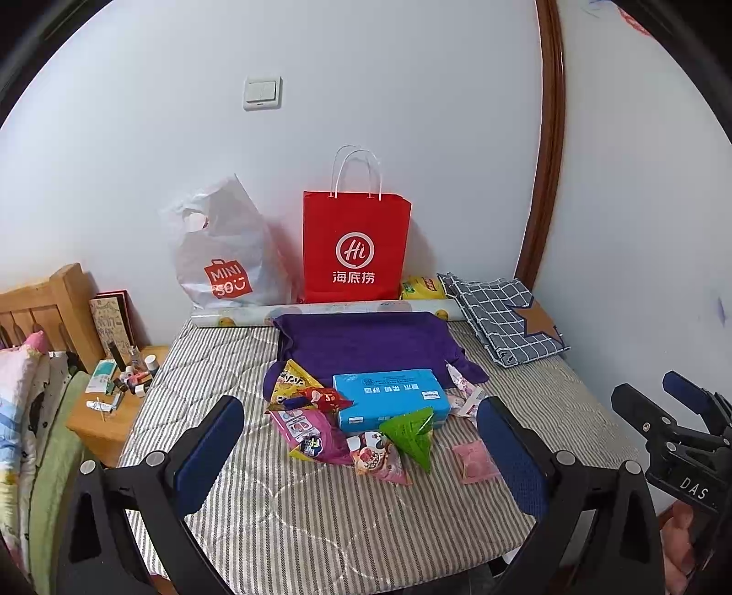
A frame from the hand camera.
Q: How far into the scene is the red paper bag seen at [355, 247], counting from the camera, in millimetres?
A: around 606 millimetres
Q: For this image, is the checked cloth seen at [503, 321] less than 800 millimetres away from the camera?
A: yes
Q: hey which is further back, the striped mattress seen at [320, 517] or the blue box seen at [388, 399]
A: the blue box
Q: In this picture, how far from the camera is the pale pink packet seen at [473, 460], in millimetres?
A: around 318 millimetres
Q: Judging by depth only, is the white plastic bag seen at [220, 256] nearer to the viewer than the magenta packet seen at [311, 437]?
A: no
